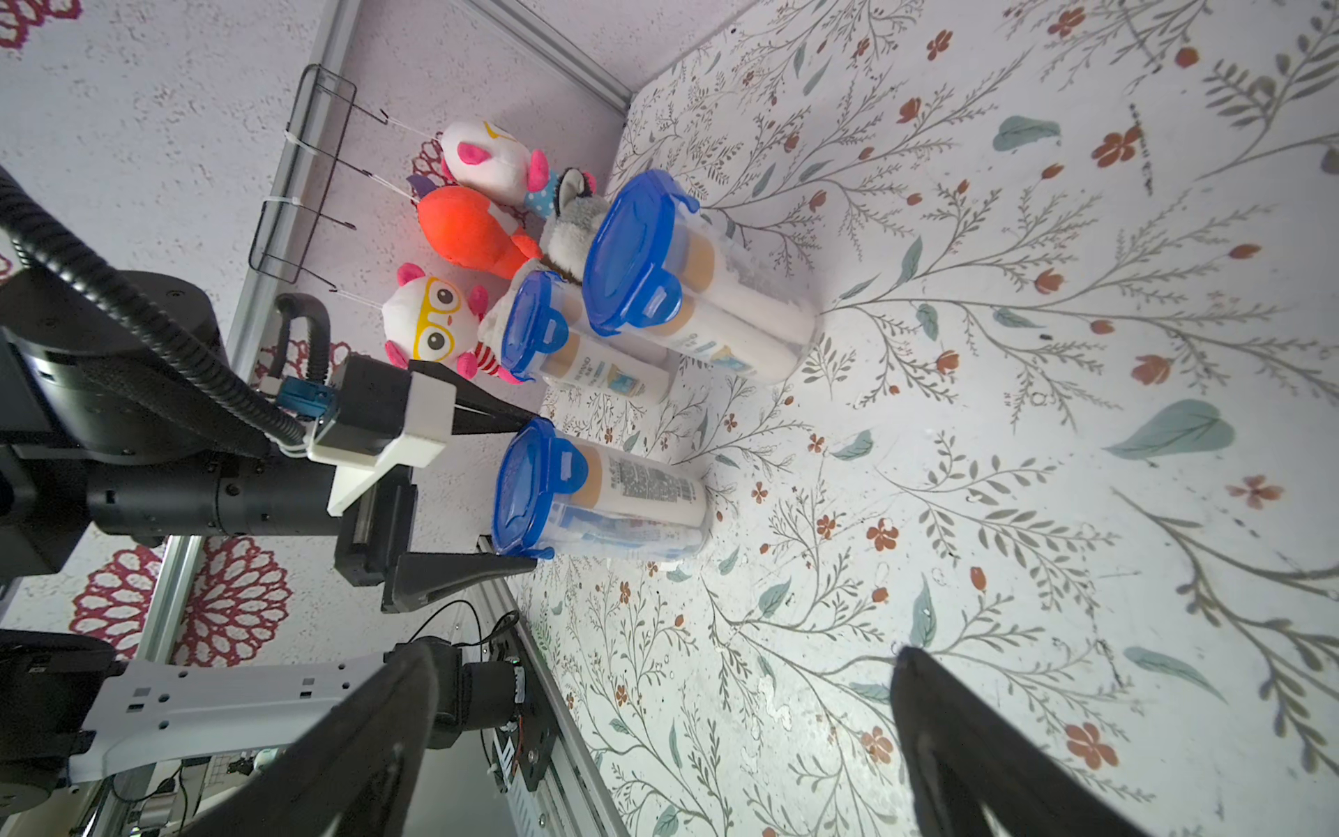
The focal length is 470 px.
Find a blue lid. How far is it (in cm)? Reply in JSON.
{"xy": [630, 289], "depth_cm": 24.7}
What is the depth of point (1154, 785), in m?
0.16
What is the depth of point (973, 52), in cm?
28.2
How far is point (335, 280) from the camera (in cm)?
62.6
